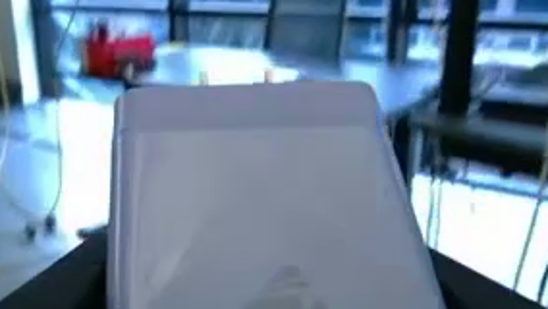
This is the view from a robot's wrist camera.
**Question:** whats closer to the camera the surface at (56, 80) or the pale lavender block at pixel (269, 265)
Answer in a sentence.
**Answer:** Looking at the surface at (56, 80) and the pale lavender block at pixel (269, 265), what sits nearer the lens is the pale lavender block at pixel (269, 265).

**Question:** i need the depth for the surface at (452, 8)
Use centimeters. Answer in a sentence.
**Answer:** From the lens, the surface at (452, 8) is about 102.2 centimeters away.

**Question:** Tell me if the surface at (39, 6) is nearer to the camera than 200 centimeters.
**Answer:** no

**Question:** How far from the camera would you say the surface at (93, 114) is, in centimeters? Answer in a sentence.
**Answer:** From the lens, the surface at (93, 114) is about 455.0 centimeters away.

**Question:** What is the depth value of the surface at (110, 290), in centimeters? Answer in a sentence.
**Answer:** The surface at (110, 290) appears at a camera distance of 8.2 centimeters.

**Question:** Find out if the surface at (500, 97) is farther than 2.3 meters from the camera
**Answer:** no

